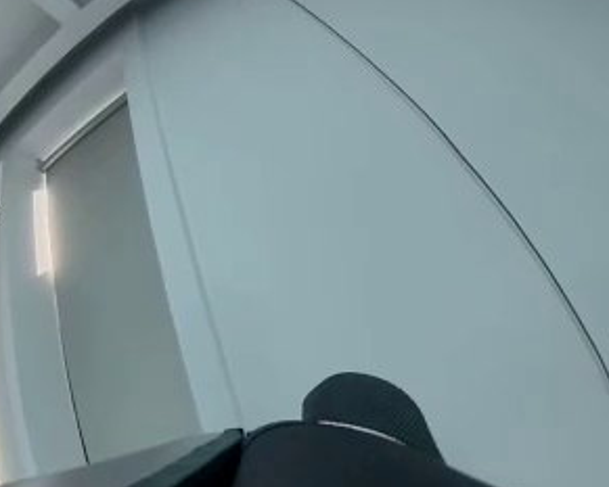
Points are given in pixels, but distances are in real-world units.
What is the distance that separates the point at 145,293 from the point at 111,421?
1.663 ft

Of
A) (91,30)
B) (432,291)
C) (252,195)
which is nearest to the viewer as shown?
(432,291)

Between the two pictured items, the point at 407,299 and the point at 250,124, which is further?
the point at 250,124

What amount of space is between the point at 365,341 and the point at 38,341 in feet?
4.100

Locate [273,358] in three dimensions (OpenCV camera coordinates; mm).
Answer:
(-62, 243, 636)

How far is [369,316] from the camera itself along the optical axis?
0.621 metres

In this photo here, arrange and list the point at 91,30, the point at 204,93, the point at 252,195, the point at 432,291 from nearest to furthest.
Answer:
the point at 432,291 < the point at 252,195 < the point at 204,93 < the point at 91,30

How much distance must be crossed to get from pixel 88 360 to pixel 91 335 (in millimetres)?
102

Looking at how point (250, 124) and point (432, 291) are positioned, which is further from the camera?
point (250, 124)

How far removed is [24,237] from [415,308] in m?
1.575

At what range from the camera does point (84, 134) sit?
4.319 feet

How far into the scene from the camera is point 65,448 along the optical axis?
0.830m

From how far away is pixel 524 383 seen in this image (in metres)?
0.523

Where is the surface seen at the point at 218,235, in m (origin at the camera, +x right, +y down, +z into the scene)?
(-0.207, -0.023, 0.746)

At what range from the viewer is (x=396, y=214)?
66.5cm

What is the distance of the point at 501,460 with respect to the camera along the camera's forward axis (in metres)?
0.489

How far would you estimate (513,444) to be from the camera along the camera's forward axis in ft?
1.618

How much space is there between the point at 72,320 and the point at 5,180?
2.660 feet

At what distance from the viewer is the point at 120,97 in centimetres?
127.5

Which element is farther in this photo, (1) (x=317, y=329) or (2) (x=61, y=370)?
(2) (x=61, y=370)

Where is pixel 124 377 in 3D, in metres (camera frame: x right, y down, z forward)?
(-0.627, 0.471, 0.927)

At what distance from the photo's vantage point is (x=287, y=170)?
750mm

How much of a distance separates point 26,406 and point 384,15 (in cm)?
173.9
